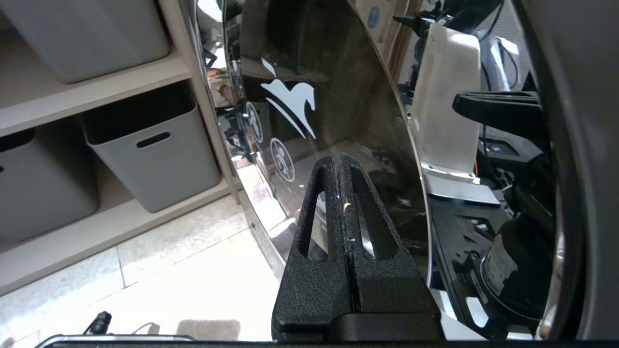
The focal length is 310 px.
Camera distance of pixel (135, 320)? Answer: About 0.761 m
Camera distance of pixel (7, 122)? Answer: About 0.572 m
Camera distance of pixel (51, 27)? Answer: About 0.559 m
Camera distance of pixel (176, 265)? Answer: About 0.852 m
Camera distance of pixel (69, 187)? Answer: About 0.814 m
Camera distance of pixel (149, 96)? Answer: About 0.866 m
